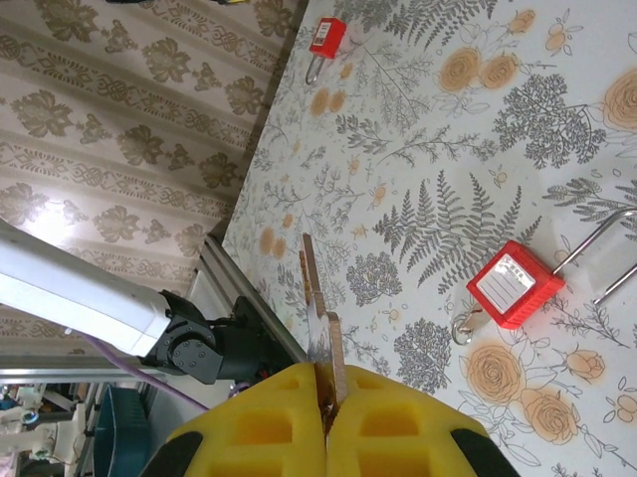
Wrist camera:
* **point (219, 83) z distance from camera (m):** 0.66
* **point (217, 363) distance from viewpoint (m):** 0.43
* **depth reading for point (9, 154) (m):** 0.55
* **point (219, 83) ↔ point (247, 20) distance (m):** 0.11
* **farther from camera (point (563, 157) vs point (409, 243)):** point (409, 243)
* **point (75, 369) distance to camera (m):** 0.67
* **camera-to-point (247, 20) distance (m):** 0.64
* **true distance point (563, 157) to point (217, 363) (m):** 0.38
